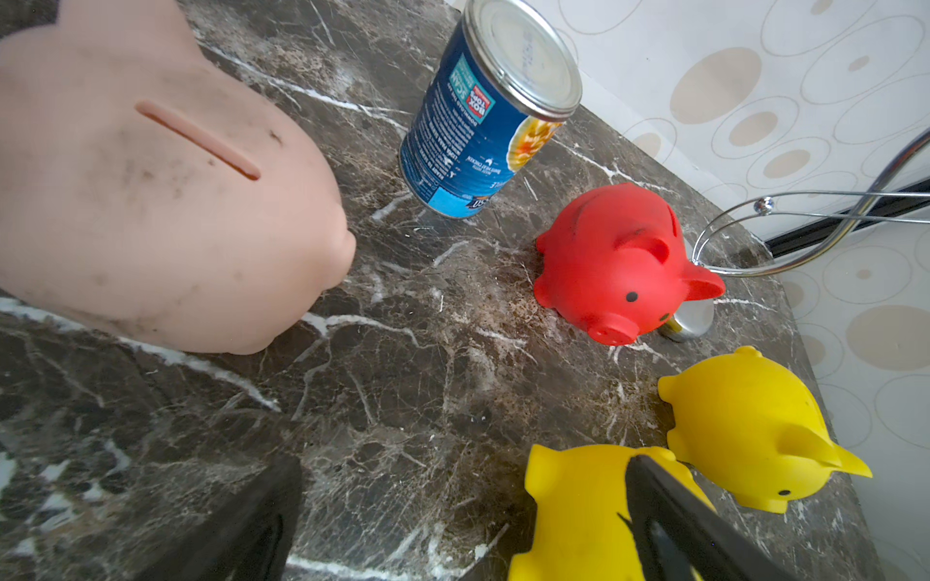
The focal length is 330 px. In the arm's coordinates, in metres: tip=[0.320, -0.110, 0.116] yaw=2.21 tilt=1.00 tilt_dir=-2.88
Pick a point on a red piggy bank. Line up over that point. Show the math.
Red piggy bank: pixel (621, 275)
Where the gripper would land: (363, 462)
Error right in the picture ≈ 0.135 m
Error up in the picture ≈ 0.104 m
Picture right, in the arm's axes = (cos(yaw), sin(yaw)) = (cos(2.21), sin(2.21)) = (-0.597, 0.803)
Picture up, in the arm's axes = (-sin(yaw), cos(yaw)) = (-0.803, -0.597)
Move = error right × picture right + error up × picture up = 0.135 × (-0.597, 0.803) + 0.104 × (-0.803, -0.597) = (-0.164, 0.046) m
New position = tip + move = (0.320, -0.110) + (-0.164, 0.046) = (0.156, -0.064) m
Distance to move = √((-0.164)² + 0.046²) = 0.170 m
Already lined up (within 0.02 m)? 0.170 ≥ 0.02, so no
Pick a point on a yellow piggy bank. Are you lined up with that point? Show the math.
Yellow piggy bank: pixel (751, 434)
Where the gripper would land: (363, 462)
Error right in the picture ≈ 0.277 m
Error up in the picture ≈ 0.015 m
Picture right, in the arm's axes = (cos(yaw), sin(yaw)) = (cos(2.21), sin(2.21)) = (-0.597, 0.803)
Picture up, in the arm's axes = (-sin(yaw), cos(yaw)) = (-0.803, -0.597)
Move = error right × picture right + error up × picture up = 0.277 × (-0.597, 0.803) + 0.015 × (-0.803, -0.597) = (-0.177, 0.213) m
New position = tip + move = (0.320, -0.110) + (-0.177, 0.213) = (0.143, 0.103) m
Distance to move = √((-0.177)² + 0.213²) = 0.277 m
Lined up (within 0.02 m)? 0.277 ≥ 0.02, so no
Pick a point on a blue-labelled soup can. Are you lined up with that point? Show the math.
Blue-labelled soup can: pixel (505, 87)
Where the gripper would land: (363, 462)
Error right in the picture ≈ 0.024 m
Error up in the picture ≈ 0.169 m
Picture right, in the arm's axes = (cos(yaw), sin(yaw)) = (cos(2.21), sin(2.21)) = (-0.597, 0.803)
Picture up, in the arm's axes = (-sin(yaw), cos(yaw)) = (-0.803, -0.597)
Move = error right × picture right + error up × picture up = 0.024 × (-0.597, 0.803) + 0.169 × (-0.803, -0.597) = (-0.150, -0.082) m
New position = tip + move = (0.320, -0.110) + (-0.150, -0.082) = (0.170, -0.192) m
Distance to move = √((-0.150)² + (-0.082)²) = 0.171 m
Lined up (within 0.02 m)? 0.171 ≥ 0.02, so no
